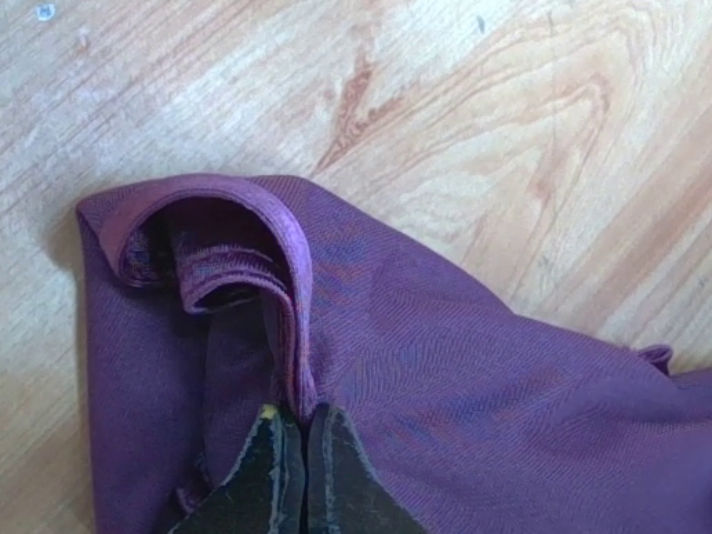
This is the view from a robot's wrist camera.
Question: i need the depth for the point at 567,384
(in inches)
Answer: 7.5 in.

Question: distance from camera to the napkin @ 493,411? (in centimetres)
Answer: 18.2 cm.

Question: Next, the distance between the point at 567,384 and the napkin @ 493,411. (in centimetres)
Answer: 2.0 cm.

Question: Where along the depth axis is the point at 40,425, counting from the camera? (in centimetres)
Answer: 14.6 cm.

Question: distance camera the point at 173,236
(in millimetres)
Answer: 148 mm.

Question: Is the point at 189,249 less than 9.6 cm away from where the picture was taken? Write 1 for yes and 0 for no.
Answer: 0

